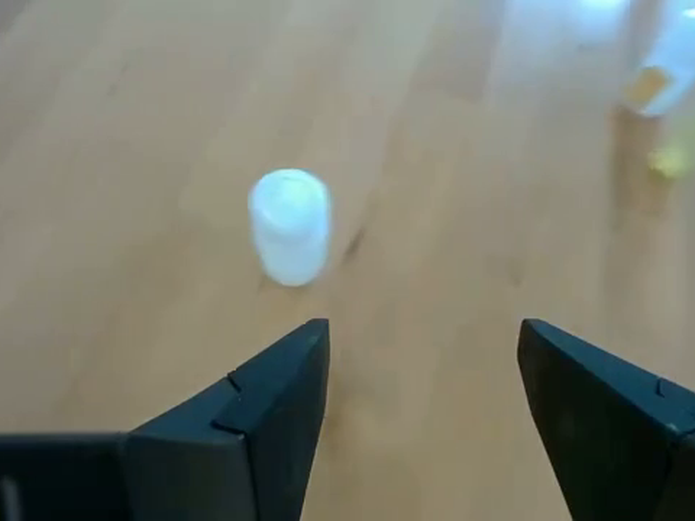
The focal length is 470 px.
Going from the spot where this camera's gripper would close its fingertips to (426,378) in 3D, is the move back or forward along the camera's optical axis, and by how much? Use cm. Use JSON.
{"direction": "forward", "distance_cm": 12.1}

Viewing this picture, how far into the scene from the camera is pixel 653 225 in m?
0.274

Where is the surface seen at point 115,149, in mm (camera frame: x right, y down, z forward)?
(-127, -61, 266)

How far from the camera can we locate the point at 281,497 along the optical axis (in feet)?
0.256

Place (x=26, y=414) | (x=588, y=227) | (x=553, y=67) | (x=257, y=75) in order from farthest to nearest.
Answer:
(x=553, y=67), (x=257, y=75), (x=588, y=227), (x=26, y=414)

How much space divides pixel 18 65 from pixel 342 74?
187mm

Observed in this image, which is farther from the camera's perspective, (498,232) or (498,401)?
(498,232)

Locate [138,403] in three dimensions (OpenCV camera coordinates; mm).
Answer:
(-94, 65, 217)

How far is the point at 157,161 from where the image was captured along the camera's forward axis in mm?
265

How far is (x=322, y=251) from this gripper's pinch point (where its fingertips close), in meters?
0.122

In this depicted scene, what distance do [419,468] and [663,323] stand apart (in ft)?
0.530

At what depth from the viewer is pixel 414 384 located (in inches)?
8.98

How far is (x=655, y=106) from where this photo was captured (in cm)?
29.3

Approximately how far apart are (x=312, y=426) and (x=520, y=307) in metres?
0.184

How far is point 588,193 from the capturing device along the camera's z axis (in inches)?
10.98

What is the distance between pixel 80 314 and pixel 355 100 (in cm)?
19.2

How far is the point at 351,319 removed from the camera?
0.782 ft

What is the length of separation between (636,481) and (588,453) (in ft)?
0.041

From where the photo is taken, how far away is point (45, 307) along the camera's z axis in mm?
231

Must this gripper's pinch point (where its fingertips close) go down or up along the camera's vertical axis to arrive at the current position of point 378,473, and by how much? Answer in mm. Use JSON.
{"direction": "down", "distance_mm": 77}

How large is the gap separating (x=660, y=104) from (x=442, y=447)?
26.0 centimetres

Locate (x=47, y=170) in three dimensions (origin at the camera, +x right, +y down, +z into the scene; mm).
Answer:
(-159, -48, 259)

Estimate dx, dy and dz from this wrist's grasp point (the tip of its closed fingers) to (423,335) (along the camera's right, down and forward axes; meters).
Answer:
(0.022, 0.018, 0.130)

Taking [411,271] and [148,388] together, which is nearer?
[148,388]

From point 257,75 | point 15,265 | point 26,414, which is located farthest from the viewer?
point 257,75

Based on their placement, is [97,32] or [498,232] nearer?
[498,232]

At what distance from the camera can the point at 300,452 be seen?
86mm
